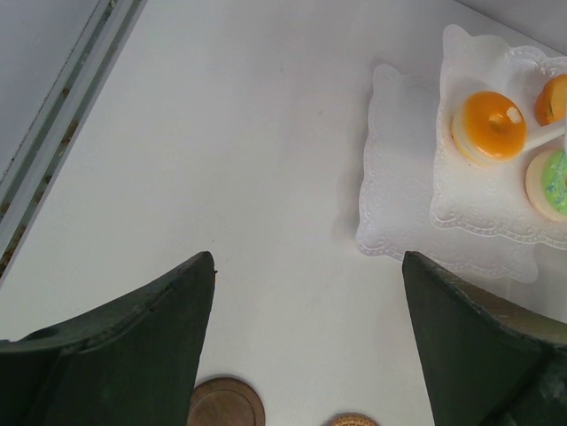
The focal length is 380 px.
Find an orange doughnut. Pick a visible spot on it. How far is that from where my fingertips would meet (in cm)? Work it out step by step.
Where the fingertips would meet: pixel (308, 259), depth ~ 14.9 cm
Orange doughnut: pixel (489, 128), depth ~ 33.1 cm
Forward = object depth - fingertip depth = 33.1 - 14.9 = 18.2 cm
Right of the fingertips ~ 15.6 cm
Down from the fingertips ~ -9.3 cm
Straight-line distance = sqrt(forward**2 + right**2 + down**2) = sqrt(18.2**2 + 15.6**2 + (-9.3)**2) = 25.7 cm
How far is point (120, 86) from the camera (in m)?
0.43
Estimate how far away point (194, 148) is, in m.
0.43
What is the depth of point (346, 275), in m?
0.45
